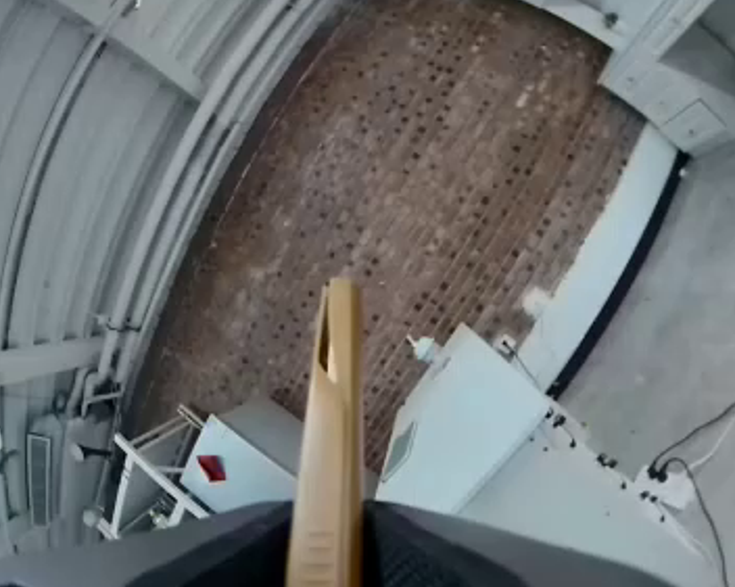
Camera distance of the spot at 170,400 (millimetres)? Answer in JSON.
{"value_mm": 1912}
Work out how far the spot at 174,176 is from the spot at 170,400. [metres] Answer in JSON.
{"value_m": 1.546}
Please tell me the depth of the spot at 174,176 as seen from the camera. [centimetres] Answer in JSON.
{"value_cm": 178.3}
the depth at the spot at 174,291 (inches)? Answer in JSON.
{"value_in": 76.4}
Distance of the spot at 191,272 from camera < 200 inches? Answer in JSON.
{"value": true}
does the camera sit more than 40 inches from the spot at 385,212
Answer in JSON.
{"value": true}
